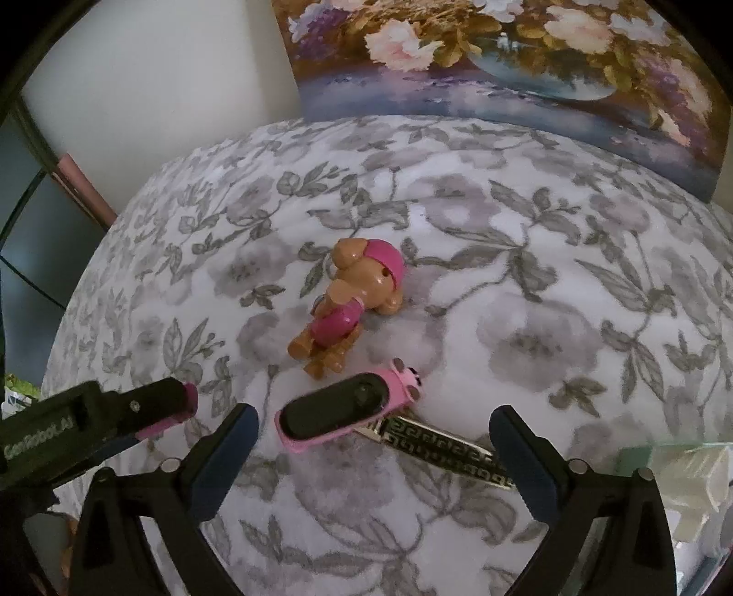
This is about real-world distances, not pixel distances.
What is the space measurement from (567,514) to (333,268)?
0.604ft

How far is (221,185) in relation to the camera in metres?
0.303

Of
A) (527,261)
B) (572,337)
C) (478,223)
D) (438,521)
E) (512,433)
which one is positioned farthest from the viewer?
(478,223)

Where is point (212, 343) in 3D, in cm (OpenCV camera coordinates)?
(-12.0, 1.6, 19.0)

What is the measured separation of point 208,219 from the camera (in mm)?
271

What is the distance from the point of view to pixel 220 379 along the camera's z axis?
0.575 feet

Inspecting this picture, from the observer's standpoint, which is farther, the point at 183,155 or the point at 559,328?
the point at 183,155

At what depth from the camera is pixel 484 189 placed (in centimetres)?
19.5

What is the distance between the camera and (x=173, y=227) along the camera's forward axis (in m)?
0.293

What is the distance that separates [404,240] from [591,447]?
176 millimetres

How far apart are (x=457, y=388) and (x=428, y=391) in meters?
0.016

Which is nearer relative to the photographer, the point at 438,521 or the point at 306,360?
the point at 438,521

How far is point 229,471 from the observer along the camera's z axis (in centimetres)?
7.7

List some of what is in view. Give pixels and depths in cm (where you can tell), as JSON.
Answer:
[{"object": "plush white cloth", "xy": [527, 321], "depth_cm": 14.5}, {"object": "pink-and-black clip", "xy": [348, 411], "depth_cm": 10.0}, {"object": "floral painting", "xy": [504, 55]}, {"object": "glossy toy puppy", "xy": [353, 300]}]

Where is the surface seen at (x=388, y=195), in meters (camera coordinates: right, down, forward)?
(0.014, -0.104, 0.213)

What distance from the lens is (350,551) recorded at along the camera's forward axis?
0.113 m

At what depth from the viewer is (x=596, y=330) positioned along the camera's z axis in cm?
13.1

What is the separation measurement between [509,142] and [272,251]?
0.831 feet
